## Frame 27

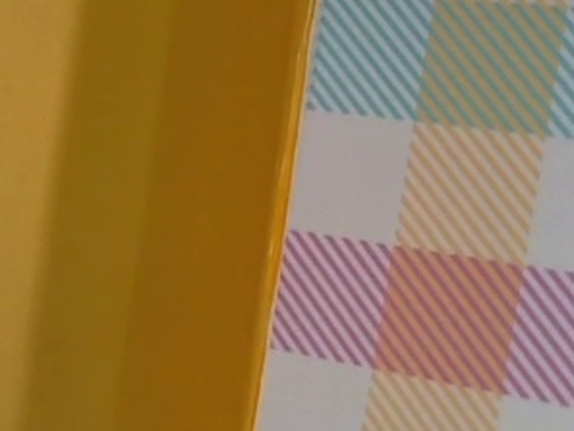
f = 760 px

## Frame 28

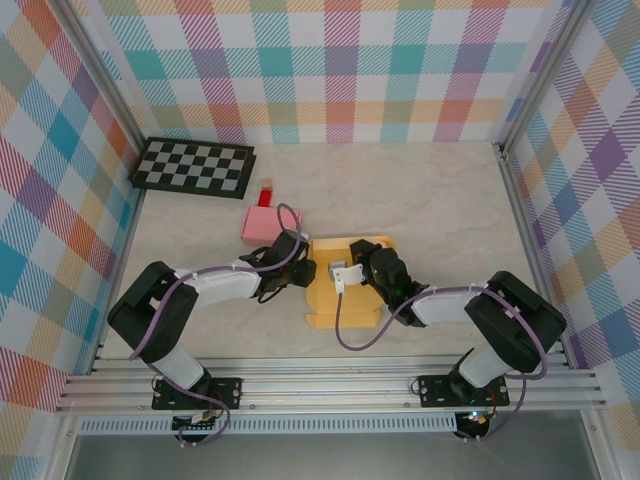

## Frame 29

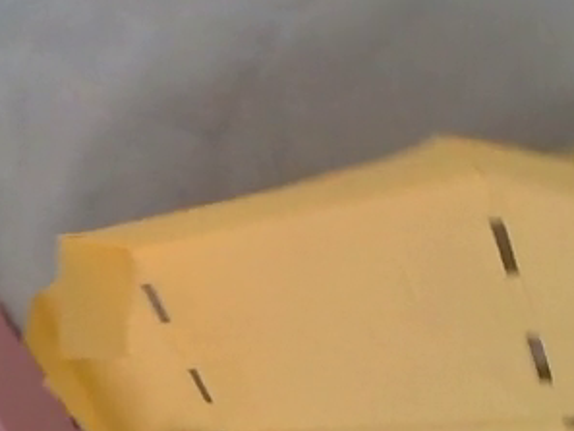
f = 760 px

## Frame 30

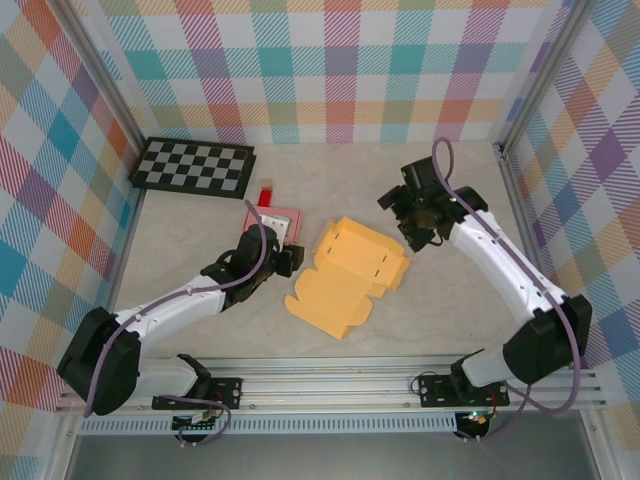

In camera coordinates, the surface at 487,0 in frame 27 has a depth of 21 inches.
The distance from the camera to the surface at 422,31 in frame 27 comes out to 22 inches.
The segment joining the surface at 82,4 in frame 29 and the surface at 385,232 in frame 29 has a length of 7 inches.
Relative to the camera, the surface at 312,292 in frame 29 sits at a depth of 11 inches.
